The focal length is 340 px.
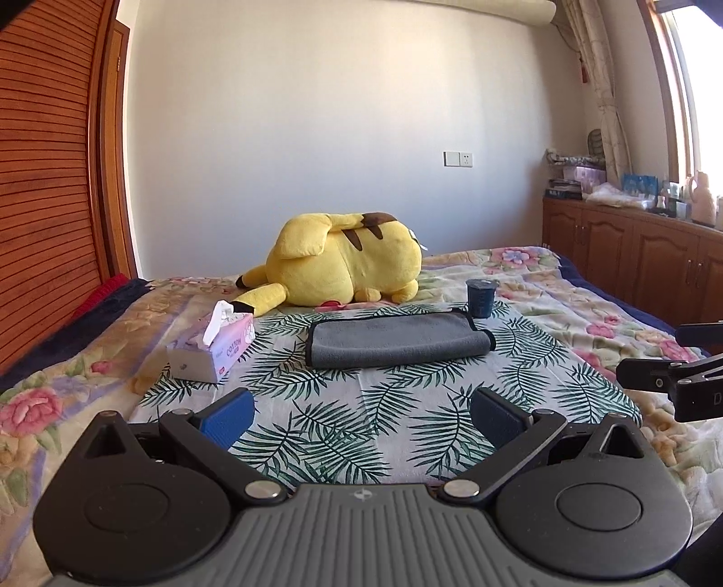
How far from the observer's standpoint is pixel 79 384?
39.1cm

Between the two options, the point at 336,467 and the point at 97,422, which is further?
the point at 336,467

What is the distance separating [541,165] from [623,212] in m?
0.72

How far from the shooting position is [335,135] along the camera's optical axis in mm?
1567

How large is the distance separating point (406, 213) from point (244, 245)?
0.89 m

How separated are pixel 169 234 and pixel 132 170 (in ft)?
1.55

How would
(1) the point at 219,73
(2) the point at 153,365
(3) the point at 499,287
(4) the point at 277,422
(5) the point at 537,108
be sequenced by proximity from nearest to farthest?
1. (4) the point at 277,422
2. (2) the point at 153,365
3. (3) the point at 499,287
4. (1) the point at 219,73
5. (5) the point at 537,108

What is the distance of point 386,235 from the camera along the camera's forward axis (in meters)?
0.79

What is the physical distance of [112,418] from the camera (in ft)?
0.25

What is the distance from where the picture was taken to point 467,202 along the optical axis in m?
1.75

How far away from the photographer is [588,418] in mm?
324

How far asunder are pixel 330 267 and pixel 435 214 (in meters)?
1.19

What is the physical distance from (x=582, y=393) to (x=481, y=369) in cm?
15.5

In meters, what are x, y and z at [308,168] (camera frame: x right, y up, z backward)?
(-0.294, 0.747, -1.617)

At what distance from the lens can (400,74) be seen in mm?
1470

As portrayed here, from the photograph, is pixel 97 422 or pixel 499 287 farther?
pixel 499 287

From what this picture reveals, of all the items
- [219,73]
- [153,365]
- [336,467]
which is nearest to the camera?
[336,467]

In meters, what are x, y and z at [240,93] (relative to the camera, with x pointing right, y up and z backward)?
(-0.661, 1.160, -1.413)

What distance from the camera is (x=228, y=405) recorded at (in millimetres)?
114

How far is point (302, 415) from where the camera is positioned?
0.38 metres

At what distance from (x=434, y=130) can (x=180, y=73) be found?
4.839 ft

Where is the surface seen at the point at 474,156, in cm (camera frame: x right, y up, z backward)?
(60.8, 87.2, -166.4)

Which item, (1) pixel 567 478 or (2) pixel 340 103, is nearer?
(1) pixel 567 478
